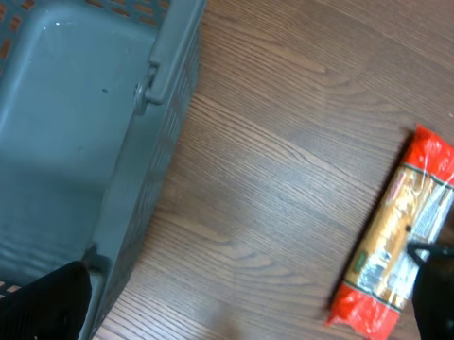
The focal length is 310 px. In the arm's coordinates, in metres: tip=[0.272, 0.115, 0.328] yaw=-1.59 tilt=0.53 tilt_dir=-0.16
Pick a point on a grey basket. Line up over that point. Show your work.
Grey basket: pixel (70, 71)
Where the gripper would land: (227, 210)
Error right in the picture ≈ -0.216 m
Error up in the picture ≈ 0.188 m
Picture right, in the arm's axes = (cos(yaw), sin(yaw)) = (cos(-1.59), sin(-1.59)) = (-0.019, -1.000)
Picture up, in the arm's axes = (-sin(yaw), cos(yaw)) = (1.000, -0.019)
Move = error right × picture right + error up × picture up = -0.216 × (-0.019, -1.000) + 0.188 × (1.000, -0.019) = (0.192, 0.212) m
Target = tip + move = (0.272, 0.115) + (0.192, 0.212) = (0.464, 0.327) m
Distance to move = √(0.192² + 0.212²) = 0.286 m
Lined up to begin with (within 0.02 m)? 0.286 ≥ 0.02, so no
